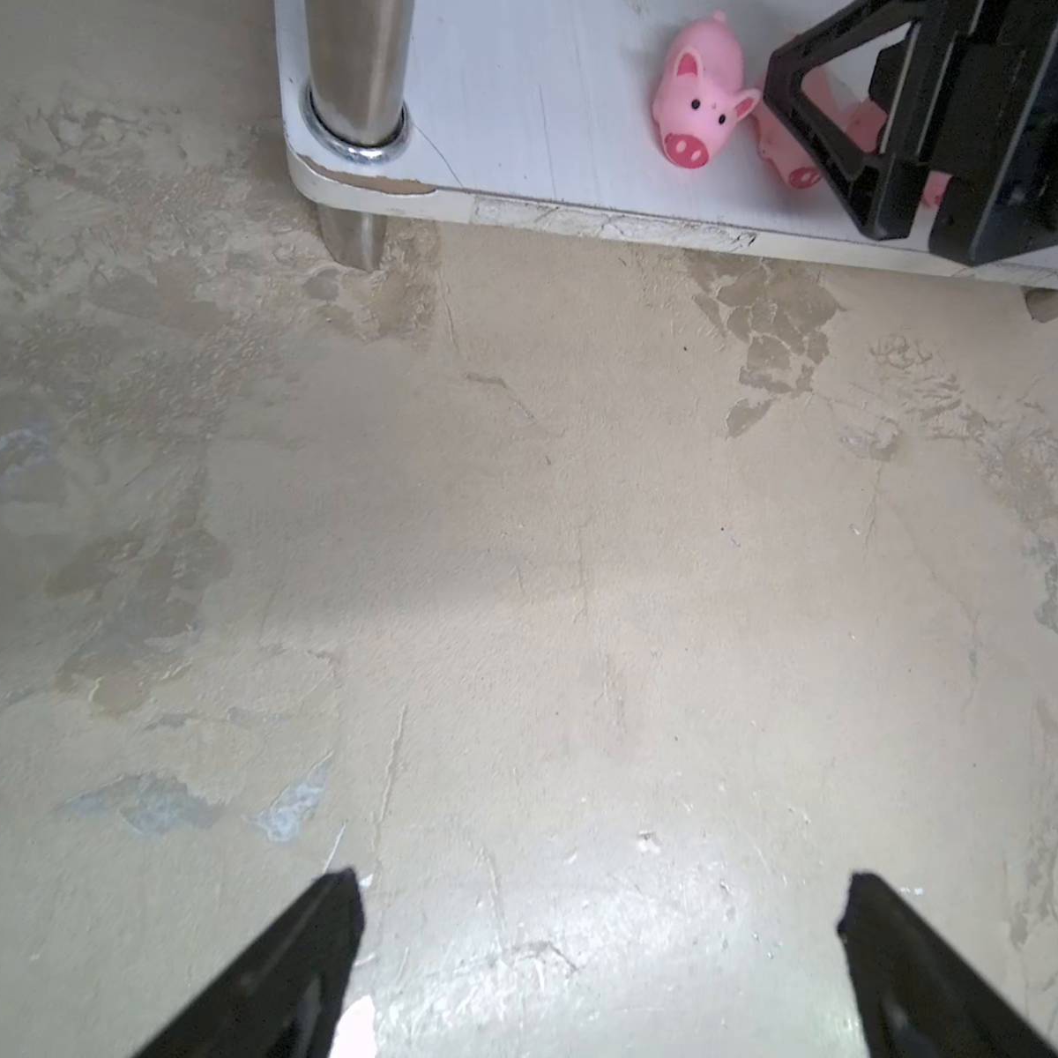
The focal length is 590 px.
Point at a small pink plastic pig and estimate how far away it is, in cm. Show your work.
Pixel: (703, 100)
Edge pixels: (652, 113), (743, 74)
Span in the image = √((743 − 652)² + (113 − 74)²) = 99 px
Actual span ≈ 3.5 cm
Depth = focal length × actual span ÷ span in the image = 590 × 3.5 ÷ 99 = 20.9 cm
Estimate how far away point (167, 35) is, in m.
0.227
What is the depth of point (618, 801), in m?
0.241
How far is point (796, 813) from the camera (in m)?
0.273
